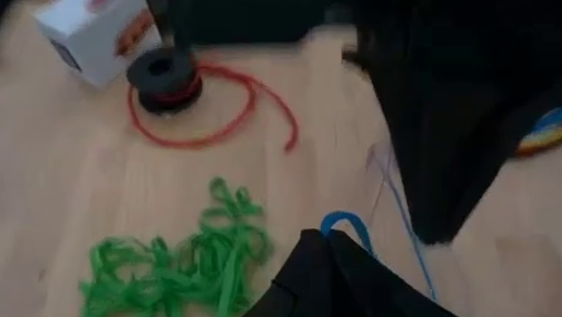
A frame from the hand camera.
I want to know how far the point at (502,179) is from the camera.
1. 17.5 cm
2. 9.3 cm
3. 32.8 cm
3. 32.8 cm
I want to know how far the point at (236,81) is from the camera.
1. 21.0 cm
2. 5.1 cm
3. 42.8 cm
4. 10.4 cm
3. 42.8 cm
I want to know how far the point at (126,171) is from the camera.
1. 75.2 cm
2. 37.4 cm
2. 37.4 cm
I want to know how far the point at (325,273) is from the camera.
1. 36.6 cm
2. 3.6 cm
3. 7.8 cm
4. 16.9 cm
3. 7.8 cm
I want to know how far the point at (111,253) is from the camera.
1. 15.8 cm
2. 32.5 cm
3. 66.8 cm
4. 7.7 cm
2. 32.5 cm
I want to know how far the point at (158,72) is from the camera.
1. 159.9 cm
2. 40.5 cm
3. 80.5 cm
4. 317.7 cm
2. 40.5 cm
